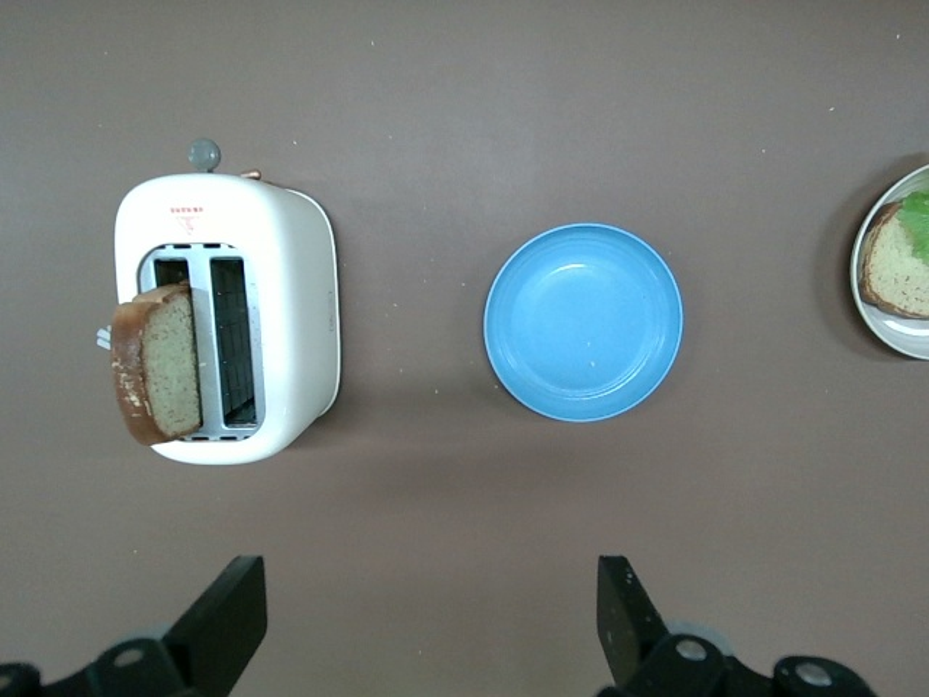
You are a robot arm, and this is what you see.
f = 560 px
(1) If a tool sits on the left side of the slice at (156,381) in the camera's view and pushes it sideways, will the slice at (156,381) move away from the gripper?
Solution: No
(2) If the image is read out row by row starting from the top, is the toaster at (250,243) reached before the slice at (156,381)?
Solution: Yes
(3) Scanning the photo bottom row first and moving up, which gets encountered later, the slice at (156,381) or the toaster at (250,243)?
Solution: The toaster
